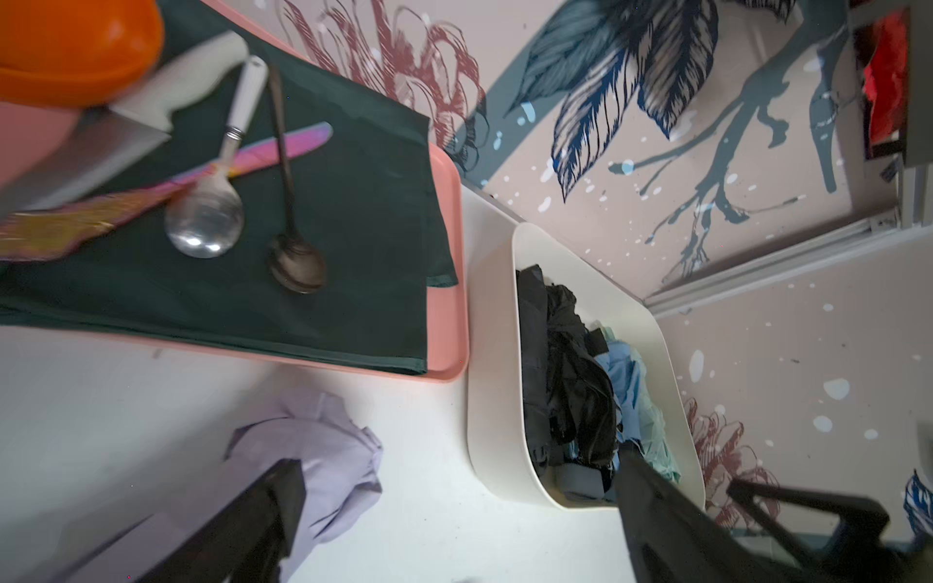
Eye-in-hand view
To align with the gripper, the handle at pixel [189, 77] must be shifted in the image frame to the right.
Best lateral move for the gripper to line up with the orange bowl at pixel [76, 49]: left.
